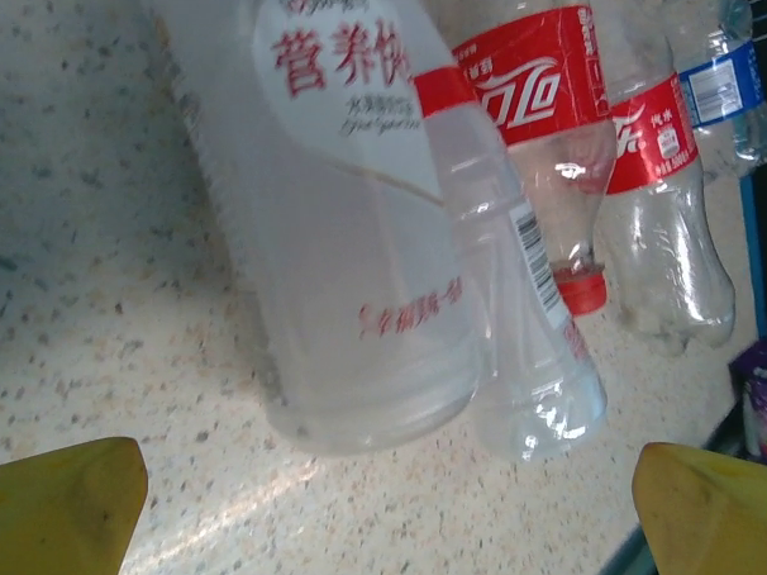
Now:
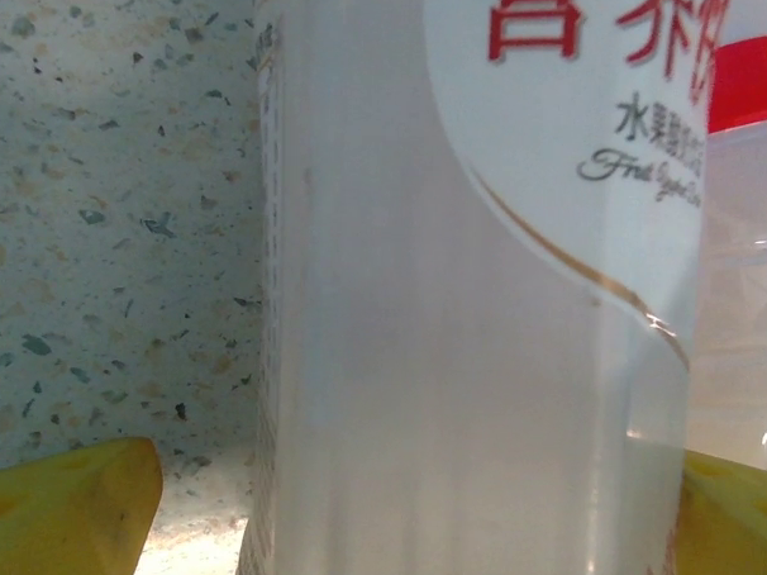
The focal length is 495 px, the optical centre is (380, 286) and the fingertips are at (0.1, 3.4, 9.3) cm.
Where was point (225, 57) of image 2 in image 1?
[127, 67]
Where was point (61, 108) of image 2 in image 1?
[12, 96]
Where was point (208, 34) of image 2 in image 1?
[114, 52]
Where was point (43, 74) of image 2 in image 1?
out of view
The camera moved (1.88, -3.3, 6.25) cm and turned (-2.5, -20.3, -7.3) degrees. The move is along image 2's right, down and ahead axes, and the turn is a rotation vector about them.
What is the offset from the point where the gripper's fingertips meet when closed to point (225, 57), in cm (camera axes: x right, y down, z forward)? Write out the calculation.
Same point in image 1: (127, 67)
Lens distortion: small
Corrected for the turn = (127, 67) rotated by (2.5, 20.3, 7.3) degrees = (346, 46)
Shift in x = 346 - 225 = 121 px
Pixels from centre = 346 - 380 = -34 px
Depth = (focal length * move right - pixels from centre * move ahead) / shift = (495 * 1.88 - (-34) * 6.25) / 121 = (930.6 - (-212.5)) / 121 = 1143.1 / 121 = 9.4 cm
Right of the camera = (x - centre x) * depth / focal length = (225 - 380) * 9.4 / 495 = -2.9 cm
Down from the camera = (y - centre y) * depth / focal length = (57 - 286) * 9.4 / 495 = -4.3 cm
From the fingertips = (right, down, depth) - fingertips = (-2.9, -4.3, 9.4) - (0.1, 3.4, 9.3) = (-3.0, -7.7, 0.1) cm
Between the fingers? no
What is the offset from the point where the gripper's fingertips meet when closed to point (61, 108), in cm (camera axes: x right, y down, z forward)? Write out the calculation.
Same point in image 1: (12, 96)
Lens distortion: small
Corrected for the turn = (12, 96) rotated by (2.5, 20.3, 7.3) degrees = (254, 74)
Shift in x = 254 - 61 = 193 px
Pixels from centre = 254 - 380 = -126 px
Depth = (focal length * move right - pixels from centre * move ahead) / shift = (495 * 1.88 - (-126) * 6.25) / 193 = (930.6 - (-787.5)) / 193 = 1718.1 / 193 = 8.9 cm
Right of the camera = (x - centre x) * depth / focal length = (61 - 380) * 8.9 / 495 = -5.7 cm
Down from the camera = (y - centre y) * depth / focal length = (108 - 286) * 8.9 / 495 = -3.2 cm
From the fingertips = (right, down, depth) - fingertips = (-5.7, -3.2, 8.9) - (0.1, 3.4, 9.3) = (-5.8, -6.6, -0.4) cm
Between the fingers? no
